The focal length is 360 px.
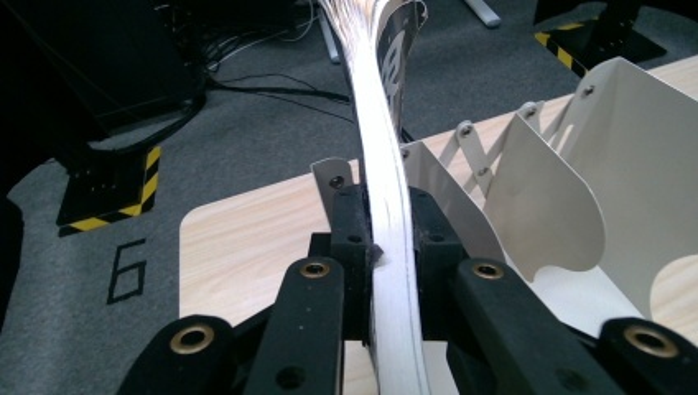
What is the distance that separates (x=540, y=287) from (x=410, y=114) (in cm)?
117.4

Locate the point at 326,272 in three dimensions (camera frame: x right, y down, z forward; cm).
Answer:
(-0.4, 1.6, 7.4)

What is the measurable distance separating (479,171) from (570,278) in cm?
13.3

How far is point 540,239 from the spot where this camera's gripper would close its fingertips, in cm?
20.1

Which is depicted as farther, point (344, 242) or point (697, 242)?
point (697, 242)

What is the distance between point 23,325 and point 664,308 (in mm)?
1502

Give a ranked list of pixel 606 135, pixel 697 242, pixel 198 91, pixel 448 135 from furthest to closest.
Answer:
pixel 198 91, pixel 448 135, pixel 606 135, pixel 697 242

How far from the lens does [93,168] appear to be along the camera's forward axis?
1285 millimetres

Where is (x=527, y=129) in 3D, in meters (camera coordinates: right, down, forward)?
(0.119, -0.044, 0.234)

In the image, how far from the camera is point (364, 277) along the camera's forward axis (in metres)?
0.080

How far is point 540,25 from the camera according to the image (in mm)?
1653

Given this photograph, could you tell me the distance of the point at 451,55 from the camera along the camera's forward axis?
1616 millimetres

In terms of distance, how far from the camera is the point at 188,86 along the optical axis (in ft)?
5.071

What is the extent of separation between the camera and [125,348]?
98.7cm

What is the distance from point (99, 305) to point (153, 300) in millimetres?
178

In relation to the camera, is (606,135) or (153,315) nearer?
(606,135)

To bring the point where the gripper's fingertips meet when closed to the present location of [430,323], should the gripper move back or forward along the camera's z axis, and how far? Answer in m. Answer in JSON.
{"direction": "back", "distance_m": 0.030}

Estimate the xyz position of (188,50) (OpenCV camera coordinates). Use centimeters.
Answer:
(-77.9, -71.9, 173.8)

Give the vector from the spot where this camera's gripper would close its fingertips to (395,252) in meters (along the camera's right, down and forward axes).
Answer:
(0.000, 0.006, -0.033)

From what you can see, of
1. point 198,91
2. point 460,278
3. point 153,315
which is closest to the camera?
point 460,278

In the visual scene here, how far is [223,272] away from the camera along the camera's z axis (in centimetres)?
36.8

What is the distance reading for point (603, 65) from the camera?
0.770 ft

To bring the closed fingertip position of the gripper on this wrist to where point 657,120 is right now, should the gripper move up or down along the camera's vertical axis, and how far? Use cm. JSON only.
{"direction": "up", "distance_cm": 5.5}

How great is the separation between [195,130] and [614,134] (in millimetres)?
1555

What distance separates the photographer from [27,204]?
139.2cm

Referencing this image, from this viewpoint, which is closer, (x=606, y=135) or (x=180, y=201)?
(x=606, y=135)

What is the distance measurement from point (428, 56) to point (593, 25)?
720 millimetres
